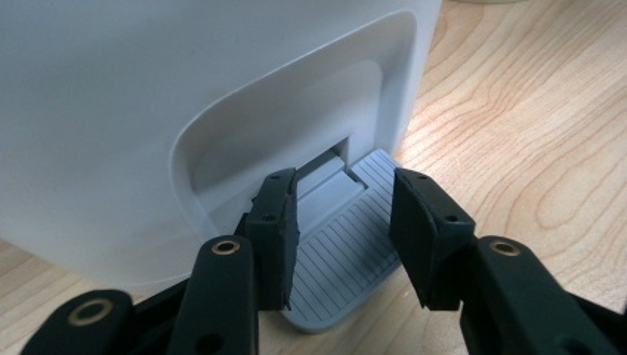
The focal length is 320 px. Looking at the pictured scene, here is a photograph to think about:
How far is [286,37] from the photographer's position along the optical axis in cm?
5.9

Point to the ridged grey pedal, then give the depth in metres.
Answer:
(343,259), 0.097 metres

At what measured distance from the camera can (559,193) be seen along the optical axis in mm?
129

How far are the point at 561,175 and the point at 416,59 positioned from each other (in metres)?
0.087

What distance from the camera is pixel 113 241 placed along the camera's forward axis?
0.234 feet

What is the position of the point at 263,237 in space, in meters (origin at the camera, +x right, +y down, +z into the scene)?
(-0.011, 0.013, 0.068)

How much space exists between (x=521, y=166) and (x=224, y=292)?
13.8 centimetres

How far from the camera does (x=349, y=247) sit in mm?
98

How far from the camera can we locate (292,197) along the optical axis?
0.275 ft

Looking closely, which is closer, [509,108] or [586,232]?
[586,232]

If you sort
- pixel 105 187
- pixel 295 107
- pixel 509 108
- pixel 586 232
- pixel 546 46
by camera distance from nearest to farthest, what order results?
pixel 105 187
pixel 295 107
pixel 586 232
pixel 509 108
pixel 546 46

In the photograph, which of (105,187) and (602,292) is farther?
(602,292)

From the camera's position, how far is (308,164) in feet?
0.359

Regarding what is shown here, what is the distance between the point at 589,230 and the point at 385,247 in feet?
0.273

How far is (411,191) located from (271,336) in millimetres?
64

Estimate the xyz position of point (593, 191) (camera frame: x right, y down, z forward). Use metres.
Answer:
(0.113, 0.006, 0.128)

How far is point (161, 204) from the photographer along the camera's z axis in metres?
0.070

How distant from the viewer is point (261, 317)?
10.8 cm
